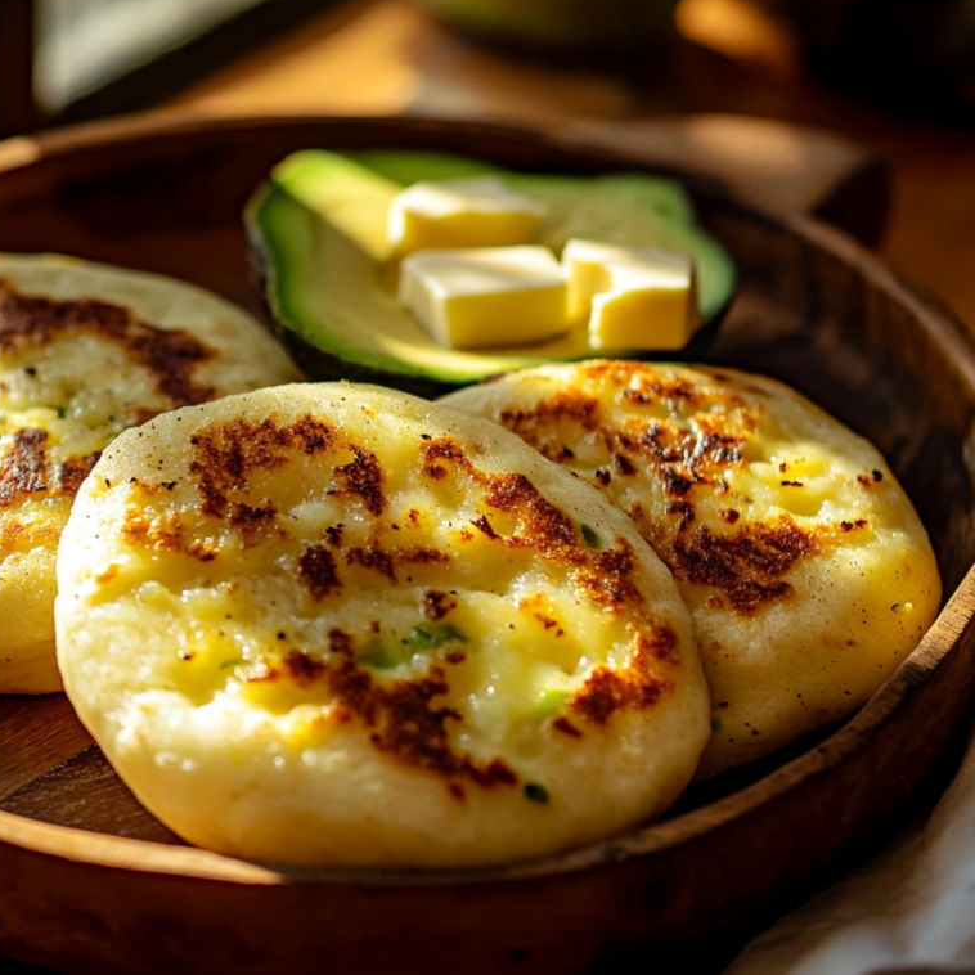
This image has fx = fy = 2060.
(1) Figure out whether the cubed cheese piece at x=485, y=296 or the pale yellow cornmeal dough at x=372, y=637 is nearer the camera.
[A] the pale yellow cornmeal dough
[B] the cubed cheese piece
Solution: A
(2) Checking: how far is the avocado half at x=359, y=272 from my camera right now?
[A] 415 mm
[B] 199 mm
[C] 95 mm
[D] 46 mm
Solution: A
(3) Can you estimate how long the cubed cheese piece at x=485, y=296 is?
[A] 32 mm
[B] 16 mm
Solution: A
(4) Whats the length of the pale yellow cornmeal dough at x=372, y=637
[A] 22 mm
[B] 100 mm
[C] 47 mm
[D] 10 mm
Solution: B
(5) How much does the avocado half at x=359, y=272 measure along its longest side?
[A] 94 mm
[B] 9 mm
[C] 20 mm
[D] 44 mm
Solution: A
